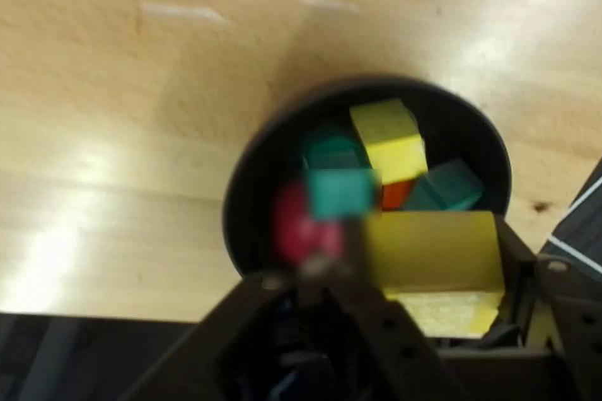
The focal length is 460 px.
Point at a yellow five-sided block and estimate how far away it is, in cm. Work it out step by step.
Position in the image: (384, 122)
Edges: (376, 103), (408, 179)
Apparent size = sqrt((408 - 376)**2 + (179 - 103)**2) = 82 px
Actual size ~ 5.0 cm
Distance = focal length * actual size / apparent size = 460 * 5.0 / 82 = 28.0 cm
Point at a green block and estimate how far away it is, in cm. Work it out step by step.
Position in the image: (448, 190)
Edges: (415, 184), (482, 184)
Apparent size = 482 - 415 = 67 px
Actual size ~ 4.3 cm
Distance = focal length * actual size / apparent size = 460 * 4.3 / 67 = 29.5 cm
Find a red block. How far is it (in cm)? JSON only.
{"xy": [398, 190], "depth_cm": 30.3}
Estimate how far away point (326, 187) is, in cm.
25.2
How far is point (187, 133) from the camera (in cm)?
28.5
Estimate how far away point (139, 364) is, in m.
1.233
